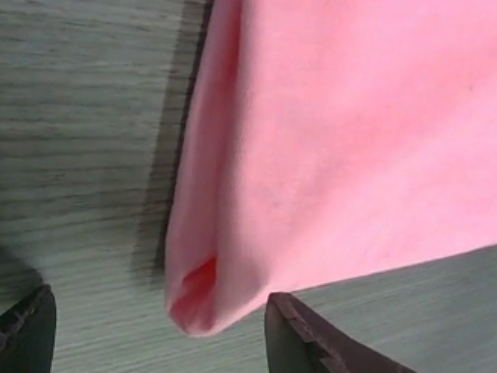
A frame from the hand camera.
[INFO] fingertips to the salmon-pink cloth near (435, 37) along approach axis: 7 centimeters.
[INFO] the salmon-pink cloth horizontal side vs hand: Right.
